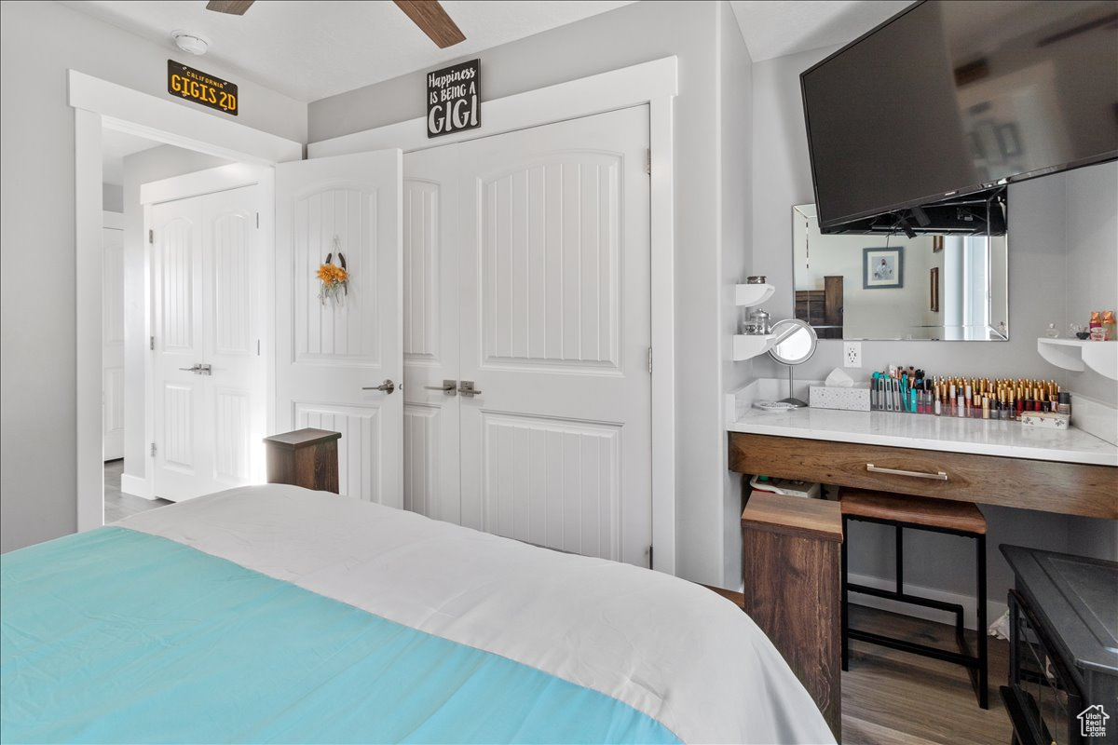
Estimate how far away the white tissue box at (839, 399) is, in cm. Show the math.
Opposite edges: (808, 396), (870, 399)
True size ≈ 26.7 cm
Size in pixels = √((870 - 808)² + (399 - 396)²) = 62 px
Focal length ≈ 550 px
Distance = focal length × true size / size in pixels = 550 × 26.7 / 62 = 236.9 cm
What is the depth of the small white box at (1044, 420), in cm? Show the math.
Opposite edges: (1019, 418), (1069, 422)
True size ≈ 17.2 cm
Size in pixels = √((1069 - 1019)² + (422 - 418)²) = 50 px
Distance = focal length × true size / size in pixels = 550 × 17.2 / 50 = 189.2 cm
